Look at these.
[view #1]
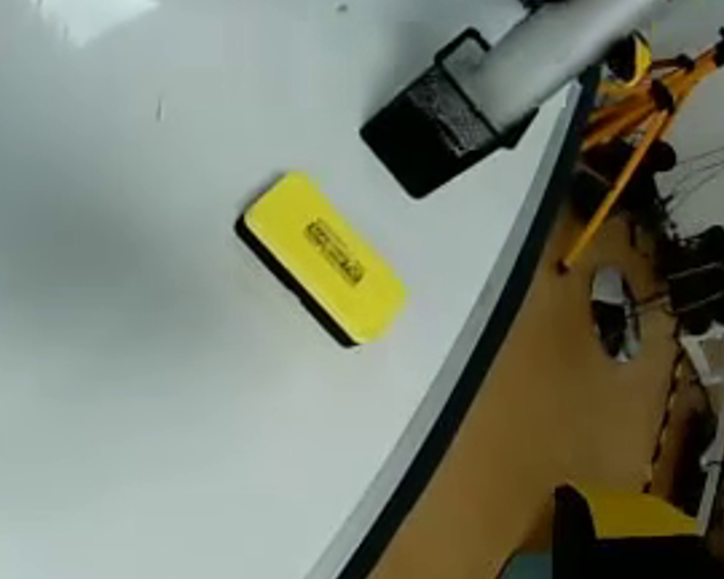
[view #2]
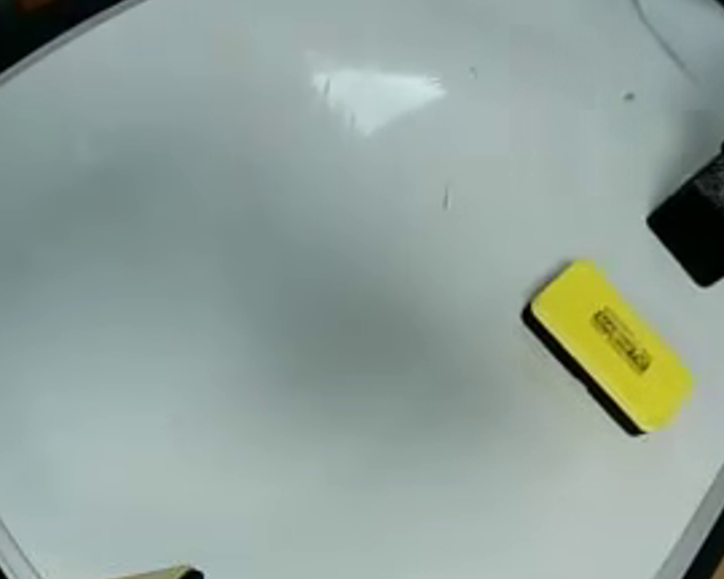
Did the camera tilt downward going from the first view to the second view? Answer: no
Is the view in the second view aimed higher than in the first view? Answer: yes
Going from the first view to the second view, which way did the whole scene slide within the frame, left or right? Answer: right
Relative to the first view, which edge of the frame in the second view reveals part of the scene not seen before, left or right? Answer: left
